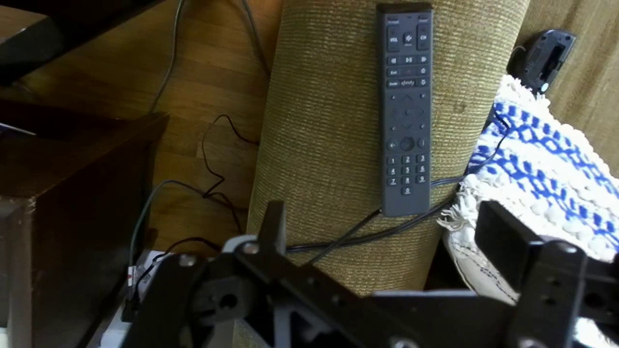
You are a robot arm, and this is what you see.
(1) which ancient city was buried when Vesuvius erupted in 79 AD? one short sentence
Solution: Pompeii was buried by the eruption of Vesuvius in 79 AD.
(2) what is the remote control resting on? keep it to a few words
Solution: on the tan woven upholstery
(3) Is the point at 329,253 or is the point at 534,120 the farther one from the camera?
Solution: point at 534,120
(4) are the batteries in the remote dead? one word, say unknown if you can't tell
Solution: unknown
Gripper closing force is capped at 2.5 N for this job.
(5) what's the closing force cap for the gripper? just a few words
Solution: 2.5 N
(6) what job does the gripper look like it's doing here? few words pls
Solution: probably picking up a remote control
